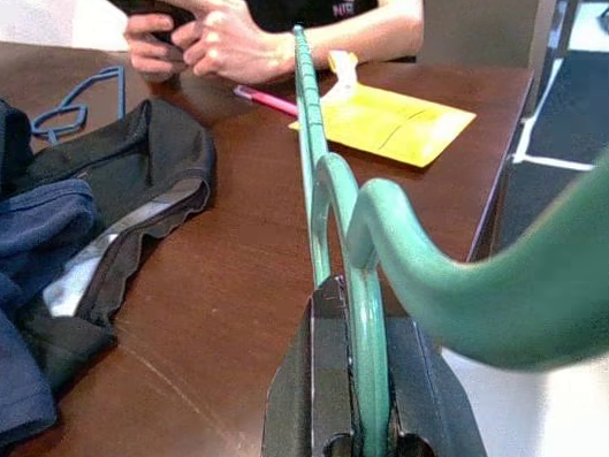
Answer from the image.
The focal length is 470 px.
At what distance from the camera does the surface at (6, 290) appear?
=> Approx. 28 centimetres.
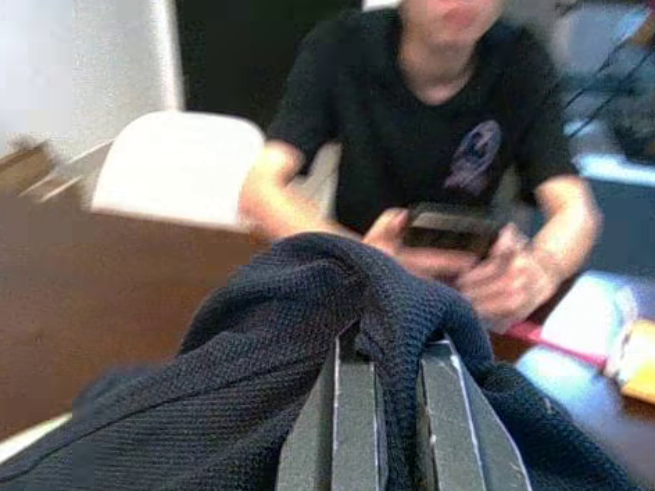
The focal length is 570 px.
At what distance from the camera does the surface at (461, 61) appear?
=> Approx. 79 centimetres.
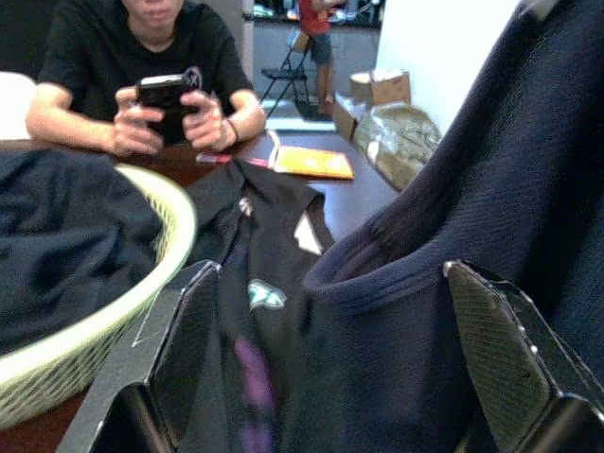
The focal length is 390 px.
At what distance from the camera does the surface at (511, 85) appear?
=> Approx. 10 centimetres.
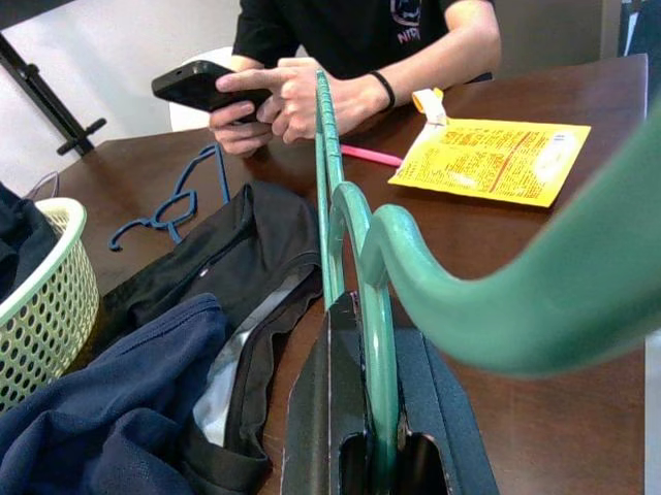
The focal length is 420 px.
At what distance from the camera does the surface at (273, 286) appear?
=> Approx. 33 centimetres.
